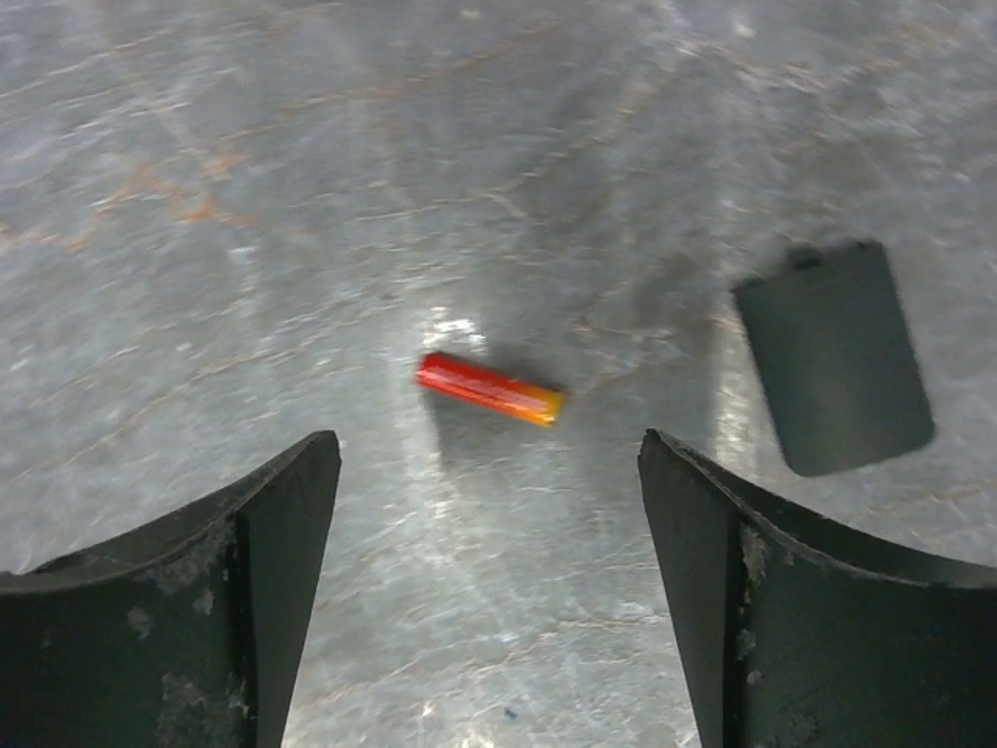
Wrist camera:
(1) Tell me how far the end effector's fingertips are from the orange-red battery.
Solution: 3.7 cm
